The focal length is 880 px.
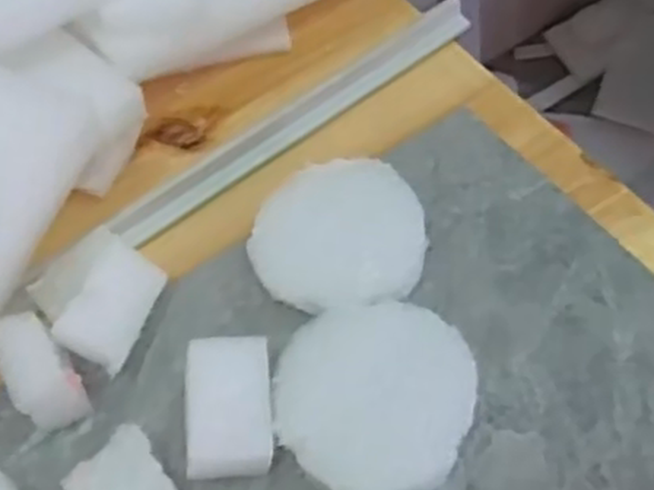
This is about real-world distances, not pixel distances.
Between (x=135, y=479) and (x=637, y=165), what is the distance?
3.588ft

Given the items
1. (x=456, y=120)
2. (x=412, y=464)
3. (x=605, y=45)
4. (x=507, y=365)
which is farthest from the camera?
(x=605, y=45)

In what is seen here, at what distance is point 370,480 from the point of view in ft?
1.063

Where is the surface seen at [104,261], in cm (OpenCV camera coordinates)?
(-9.8, 0.7, 39.2)

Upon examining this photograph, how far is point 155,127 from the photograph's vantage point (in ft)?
1.596

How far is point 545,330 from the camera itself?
37.0 centimetres

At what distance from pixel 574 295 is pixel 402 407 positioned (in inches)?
3.82

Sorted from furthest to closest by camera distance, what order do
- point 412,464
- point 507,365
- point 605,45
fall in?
point 605,45
point 507,365
point 412,464

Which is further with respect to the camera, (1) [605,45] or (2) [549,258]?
(1) [605,45]

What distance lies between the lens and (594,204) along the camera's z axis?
0.413m

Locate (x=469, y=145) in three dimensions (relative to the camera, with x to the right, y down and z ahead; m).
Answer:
(0.071, -0.050, 0.435)

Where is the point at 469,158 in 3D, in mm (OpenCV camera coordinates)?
(70, -43, 431)

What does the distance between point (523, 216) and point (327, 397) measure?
0.435 ft

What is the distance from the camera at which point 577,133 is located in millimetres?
1356

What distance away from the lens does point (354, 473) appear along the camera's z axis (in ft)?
1.073

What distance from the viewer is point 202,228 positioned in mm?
442

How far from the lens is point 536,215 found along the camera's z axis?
1.335ft

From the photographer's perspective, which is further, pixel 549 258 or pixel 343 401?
pixel 549 258

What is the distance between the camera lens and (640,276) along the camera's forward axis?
1.238ft

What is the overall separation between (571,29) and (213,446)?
4.008 feet

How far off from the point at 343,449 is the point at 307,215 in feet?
0.368

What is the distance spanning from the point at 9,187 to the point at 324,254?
0.457ft

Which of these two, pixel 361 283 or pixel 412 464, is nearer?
pixel 412 464
